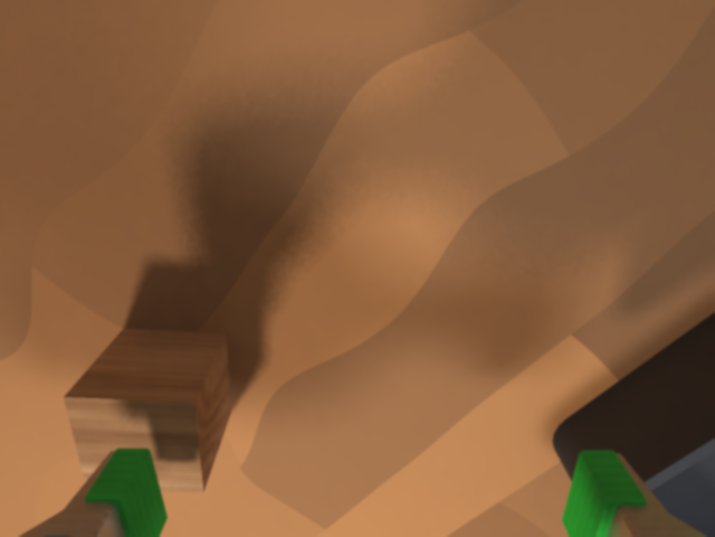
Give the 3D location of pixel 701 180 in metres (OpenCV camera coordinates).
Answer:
(0.103, -0.026, 0.133)

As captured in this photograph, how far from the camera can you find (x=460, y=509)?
0.189 meters

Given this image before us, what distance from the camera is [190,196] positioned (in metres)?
0.132

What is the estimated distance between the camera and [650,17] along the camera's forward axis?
115 millimetres

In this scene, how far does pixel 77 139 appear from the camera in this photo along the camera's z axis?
0.125 meters

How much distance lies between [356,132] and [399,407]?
100 millimetres

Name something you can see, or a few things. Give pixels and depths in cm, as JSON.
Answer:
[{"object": "block", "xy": [155, 404], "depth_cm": 12.0}]

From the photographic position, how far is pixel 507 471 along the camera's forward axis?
0.180 m

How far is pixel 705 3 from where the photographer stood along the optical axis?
0.114 m

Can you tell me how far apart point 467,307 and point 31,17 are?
0.146 m

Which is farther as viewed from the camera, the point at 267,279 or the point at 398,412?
the point at 398,412

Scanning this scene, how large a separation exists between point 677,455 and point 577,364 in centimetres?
3.8

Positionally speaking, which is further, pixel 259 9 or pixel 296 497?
pixel 296 497

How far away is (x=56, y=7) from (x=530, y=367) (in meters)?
0.177

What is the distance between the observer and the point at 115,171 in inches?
5.07

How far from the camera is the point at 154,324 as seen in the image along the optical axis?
0.150 meters

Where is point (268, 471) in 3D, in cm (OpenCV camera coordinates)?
(-3.6, 8.1, 17.8)

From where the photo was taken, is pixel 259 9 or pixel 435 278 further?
pixel 435 278
